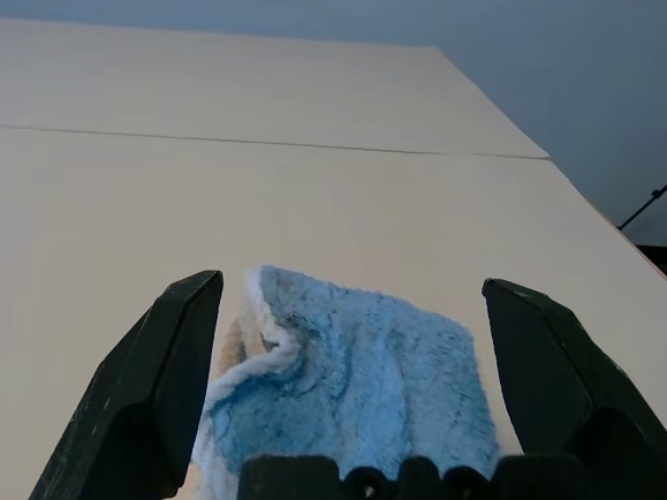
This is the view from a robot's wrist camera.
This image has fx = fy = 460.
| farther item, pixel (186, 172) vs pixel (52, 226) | pixel (186, 172) |
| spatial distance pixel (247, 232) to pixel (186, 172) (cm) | 9.7 |
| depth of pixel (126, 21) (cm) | 78.8 |
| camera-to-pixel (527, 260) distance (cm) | 31.9 |
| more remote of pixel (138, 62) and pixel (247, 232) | pixel (138, 62) |
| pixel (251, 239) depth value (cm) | 32.2 |
